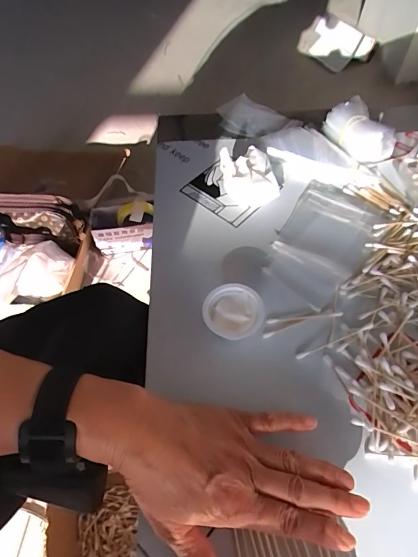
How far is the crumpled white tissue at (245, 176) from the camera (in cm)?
44.1
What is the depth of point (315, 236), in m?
0.402
